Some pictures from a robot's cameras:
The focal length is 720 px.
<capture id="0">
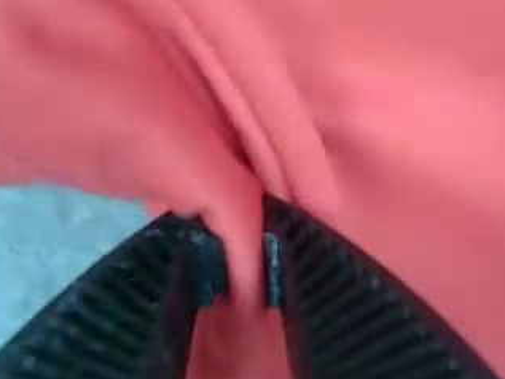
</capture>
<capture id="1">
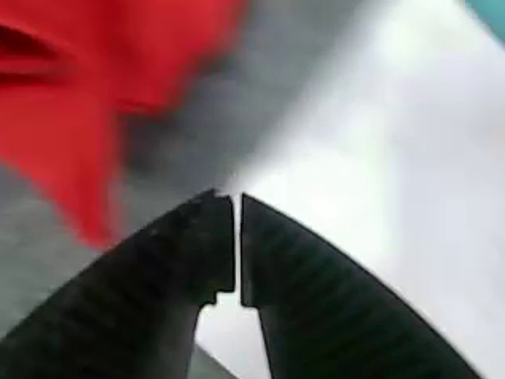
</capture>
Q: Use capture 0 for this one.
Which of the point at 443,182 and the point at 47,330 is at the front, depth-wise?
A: the point at 47,330
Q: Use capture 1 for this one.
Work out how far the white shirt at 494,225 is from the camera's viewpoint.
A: 248 mm
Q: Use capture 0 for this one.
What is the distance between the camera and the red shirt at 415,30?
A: 132 mm
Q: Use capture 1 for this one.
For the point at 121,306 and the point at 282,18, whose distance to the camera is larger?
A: the point at 282,18
